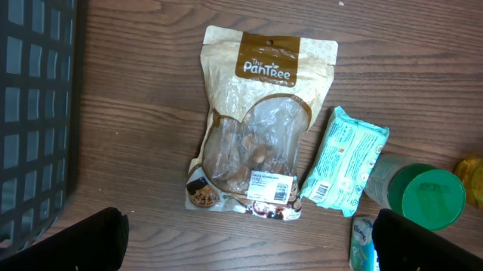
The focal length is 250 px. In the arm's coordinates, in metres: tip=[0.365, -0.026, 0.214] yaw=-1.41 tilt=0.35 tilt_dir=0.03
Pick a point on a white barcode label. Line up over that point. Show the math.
White barcode label: pixel (270, 185)
Going straight down, the gripper lands at: (233, 148)
Gap right in the picture ≈ 0.043 m
Gap up in the picture ≈ -0.043 m
Picture right, in the arm's axes = (cos(yaw), sin(yaw)) = (cos(-1.41), sin(-1.41)) = (0.160, -0.987)
Picture up, in the arm's axes = (-sin(yaw), cos(yaw)) = (0.987, 0.160)
Move = gap right × picture right + gap up × picture up = 0.043 × (0.160, -0.987) + (-0.043) × (0.987, 0.160) = (-0.036, -0.049) m
New position = tip + move = (0.365, -0.026) + (-0.036, -0.049) = (0.329, -0.075) m
Length of the move = √((-0.036)² + (-0.049)²) = 0.061 m
Lined up before the move (within 0.02 m)? 0.061 ≥ 0.02, so no
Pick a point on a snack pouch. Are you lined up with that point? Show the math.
Snack pouch: pixel (269, 72)
Going straight down, the gripper lands at: (233, 148)
Gap right in the picture ≈ 0.038 m
Gap up in the picture ≈ 0.086 m
Picture right, in the arm's axes = (cos(yaw), sin(yaw)) = (cos(-1.41), sin(-1.41)) = (0.160, -0.987)
Picture up, in the arm's axes = (-sin(yaw), cos(yaw)) = (0.987, 0.160)
Move = gap right × picture right + gap up × picture up = 0.038 × (0.160, -0.987) + 0.086 × (0.987, 0.160) = (0.091, -0.024) m
New position = tip + move = (0.365, -0.026) + (0.091, -0.024) = (0.456, -0.050) m
Length of the move = √(0.091² + (-0.024)²) = 0.094 m
Lined up (within 0.02 m)? 0.094 ≥ 0.02, so no
